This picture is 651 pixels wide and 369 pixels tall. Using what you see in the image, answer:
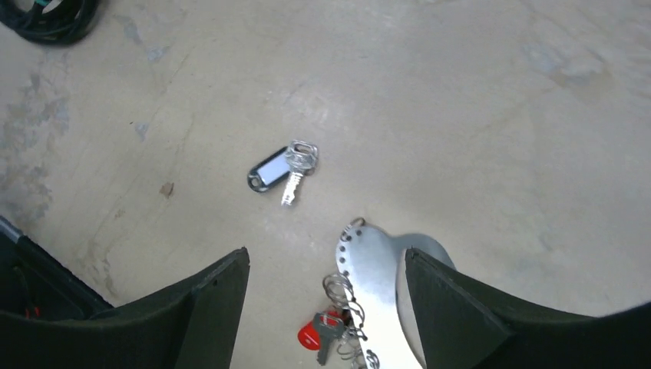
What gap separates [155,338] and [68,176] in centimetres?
37.2

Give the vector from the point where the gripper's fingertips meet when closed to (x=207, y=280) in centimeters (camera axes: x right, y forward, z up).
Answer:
(-3.5, -4.9, -0.1)

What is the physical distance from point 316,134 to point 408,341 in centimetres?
16.9

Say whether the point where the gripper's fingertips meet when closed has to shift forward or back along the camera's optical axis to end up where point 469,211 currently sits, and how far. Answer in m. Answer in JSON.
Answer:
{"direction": "forward", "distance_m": 0.077}

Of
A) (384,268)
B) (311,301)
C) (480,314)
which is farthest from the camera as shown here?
(311,301)

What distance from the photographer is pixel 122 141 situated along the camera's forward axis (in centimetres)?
32.0

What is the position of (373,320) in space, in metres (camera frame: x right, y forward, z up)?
(0.031, 0.247, -0.098)

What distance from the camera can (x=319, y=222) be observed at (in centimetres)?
26.0

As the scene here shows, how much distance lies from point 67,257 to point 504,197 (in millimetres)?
430

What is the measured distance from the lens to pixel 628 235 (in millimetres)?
198

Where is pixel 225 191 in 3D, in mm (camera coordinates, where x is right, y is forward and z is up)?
(-91, 286, -2)

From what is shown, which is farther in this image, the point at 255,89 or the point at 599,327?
the point at 255,89

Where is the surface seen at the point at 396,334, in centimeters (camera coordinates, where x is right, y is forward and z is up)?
(4.8, 24.4, -10.7)

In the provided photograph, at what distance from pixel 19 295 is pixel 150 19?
0.315 meters

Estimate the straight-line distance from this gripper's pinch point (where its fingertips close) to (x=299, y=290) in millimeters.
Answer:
136

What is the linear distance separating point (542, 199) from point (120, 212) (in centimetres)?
36.4

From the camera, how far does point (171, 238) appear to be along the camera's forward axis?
308 millimetres

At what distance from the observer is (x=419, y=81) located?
9.07 inches

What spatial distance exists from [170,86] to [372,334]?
0.270 m

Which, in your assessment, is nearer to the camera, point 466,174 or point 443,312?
point 443,312

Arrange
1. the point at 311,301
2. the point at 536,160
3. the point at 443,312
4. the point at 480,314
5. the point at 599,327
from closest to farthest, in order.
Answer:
the point at 599,327
the point at 480,314
the point at 443,312
the point at 536,160
the point at 311,301

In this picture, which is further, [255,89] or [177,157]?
[177,157]

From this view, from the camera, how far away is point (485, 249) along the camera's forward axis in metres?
0.224

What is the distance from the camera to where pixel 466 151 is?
224 mm

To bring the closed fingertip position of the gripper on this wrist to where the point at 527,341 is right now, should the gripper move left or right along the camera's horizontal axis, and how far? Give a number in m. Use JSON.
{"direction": "right", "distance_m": 0.036}

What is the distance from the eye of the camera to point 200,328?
91mm

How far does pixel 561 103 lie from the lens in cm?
20.5
